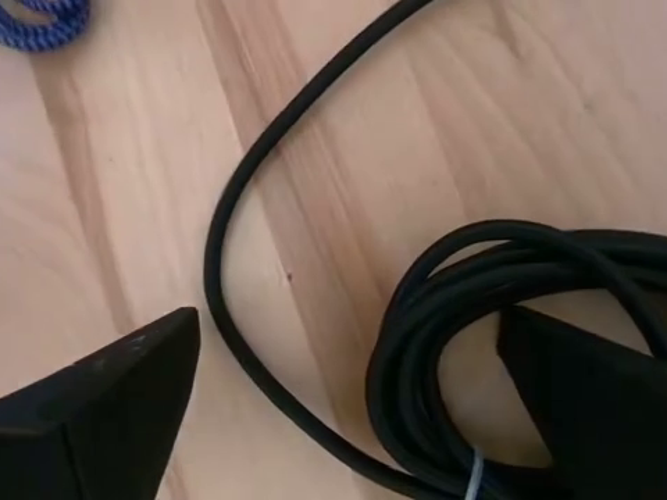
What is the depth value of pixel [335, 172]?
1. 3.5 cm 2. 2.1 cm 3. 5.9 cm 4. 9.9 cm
4.
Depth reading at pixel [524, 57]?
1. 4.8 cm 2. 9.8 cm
2.
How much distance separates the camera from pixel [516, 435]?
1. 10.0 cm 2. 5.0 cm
1.
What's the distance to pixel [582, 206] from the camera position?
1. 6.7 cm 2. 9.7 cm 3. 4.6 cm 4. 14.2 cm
2.
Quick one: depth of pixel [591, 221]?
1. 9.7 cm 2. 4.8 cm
1.
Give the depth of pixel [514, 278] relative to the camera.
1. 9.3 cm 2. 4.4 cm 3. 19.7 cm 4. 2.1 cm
1.
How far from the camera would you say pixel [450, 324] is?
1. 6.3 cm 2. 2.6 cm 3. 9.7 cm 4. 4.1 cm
3.
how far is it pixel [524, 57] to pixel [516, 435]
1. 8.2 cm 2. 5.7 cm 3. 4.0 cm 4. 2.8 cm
1.
